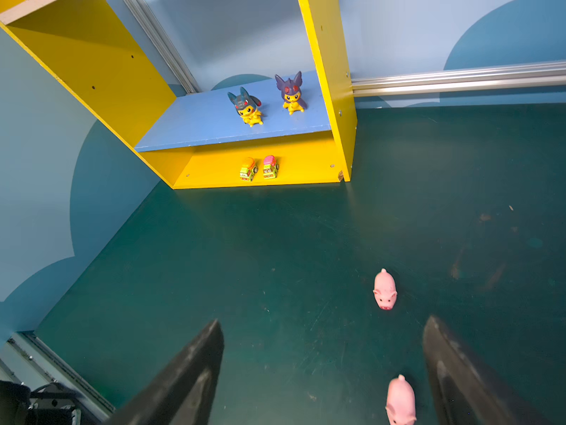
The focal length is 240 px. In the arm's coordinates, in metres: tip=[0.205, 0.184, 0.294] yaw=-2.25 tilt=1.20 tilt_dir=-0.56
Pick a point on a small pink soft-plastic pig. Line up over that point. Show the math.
Small pink soft-plastic pig: at (401, 411)
Where the gripper would land: (377, 395)
Offset right in the picture ~ 0.026 m
Offset up in the picture ~ -0.014 m
Picture right, in the arm's axes = (cos(yaw), sin(yaw)) = (cos(-2.25), sin(-2.25)) = (-0.628, -0.778)
Picture up, in the arm's axes = (-sin(yaw), cos(yaw)) = (0.778, -0.628)
Move = offset right * picture right + offset up * picture up = 0.026 * (-0.628, -0.778) + (-0.014) * (0.778, -0.628) = (-0.027, -0.011) m
Target = tip + move = (0.205, 0.184) + (-0.027, -0.011) = (0.178, 0.173) m
Distance to move = sqrt((-0.027)**2 + (-0.011)**2) = 0.029 m
Lined up already (within 0.02 m)? 0.029 >= 0.02, so no
